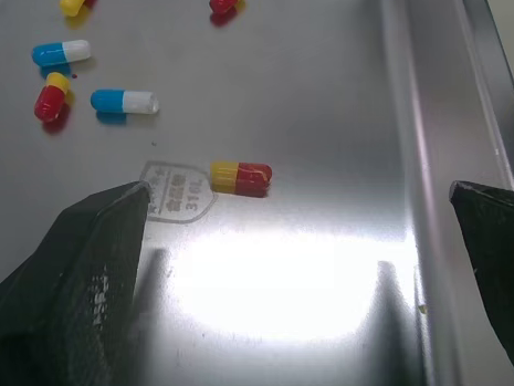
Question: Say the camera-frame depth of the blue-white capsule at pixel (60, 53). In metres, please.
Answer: 0.153 metres

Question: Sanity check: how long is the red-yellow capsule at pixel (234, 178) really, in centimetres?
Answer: 1.8 centimetres

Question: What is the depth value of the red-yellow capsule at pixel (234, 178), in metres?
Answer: 0.133 metres

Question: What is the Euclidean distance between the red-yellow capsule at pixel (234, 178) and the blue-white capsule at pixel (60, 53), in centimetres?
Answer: 7.9 centimetres

